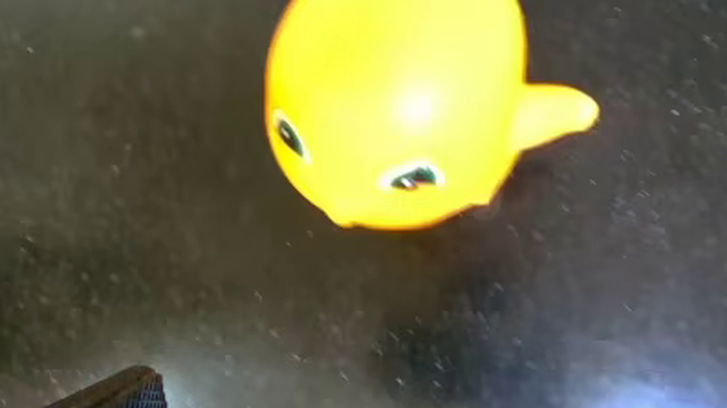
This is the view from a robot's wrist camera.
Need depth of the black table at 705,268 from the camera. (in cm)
About 22.9 cm from the camera.
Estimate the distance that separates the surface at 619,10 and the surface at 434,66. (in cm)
Roughly 16.8 cm in a straight line.
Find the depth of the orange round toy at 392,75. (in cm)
12.2 cm.
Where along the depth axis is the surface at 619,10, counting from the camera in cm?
Close to 25.0 cm.
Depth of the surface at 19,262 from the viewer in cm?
Depth: 28.5 cm.
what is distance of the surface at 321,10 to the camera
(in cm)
Looks like 12.8 cm.
